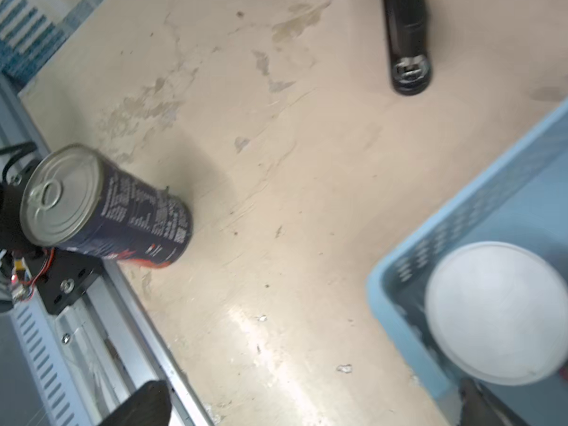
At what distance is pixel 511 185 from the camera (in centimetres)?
20.5

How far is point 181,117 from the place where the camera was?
39.2cm

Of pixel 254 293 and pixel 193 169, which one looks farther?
pixel 193 169

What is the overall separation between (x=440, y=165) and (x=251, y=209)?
0.176 m

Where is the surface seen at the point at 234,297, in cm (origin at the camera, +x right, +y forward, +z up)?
(-4.3, 29.5, -7.2)

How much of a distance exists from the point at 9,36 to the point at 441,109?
2.142 feet

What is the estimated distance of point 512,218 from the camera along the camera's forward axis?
22.3 centimetres

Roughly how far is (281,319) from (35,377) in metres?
0.273

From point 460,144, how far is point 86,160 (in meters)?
0.298

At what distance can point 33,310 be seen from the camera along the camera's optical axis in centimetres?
37.6

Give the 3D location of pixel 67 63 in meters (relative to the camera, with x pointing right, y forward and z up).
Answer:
(-0.319, 0.512, 0.207)

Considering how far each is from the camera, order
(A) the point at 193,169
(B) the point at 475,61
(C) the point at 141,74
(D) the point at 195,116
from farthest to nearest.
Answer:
1. (C) the point at 141,74
2. (D) the point at 195,116
3. (A) the point at 193,169
4. (B) the point at 475,61

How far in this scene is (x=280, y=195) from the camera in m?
0.310

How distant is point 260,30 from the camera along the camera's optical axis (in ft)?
1.278

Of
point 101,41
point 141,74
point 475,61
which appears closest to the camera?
point 475,61

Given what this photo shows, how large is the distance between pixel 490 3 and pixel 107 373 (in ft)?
1.614

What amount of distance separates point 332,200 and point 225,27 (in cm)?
26.6

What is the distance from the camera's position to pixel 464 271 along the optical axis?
0.162m

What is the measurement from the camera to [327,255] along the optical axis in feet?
0.900

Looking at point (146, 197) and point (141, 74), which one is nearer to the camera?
point (146, 197)

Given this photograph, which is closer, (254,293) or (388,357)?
(388,357)

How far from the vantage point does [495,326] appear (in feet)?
0.491

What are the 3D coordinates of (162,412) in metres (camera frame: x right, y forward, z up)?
(-0.035, 0.097, -0.055)
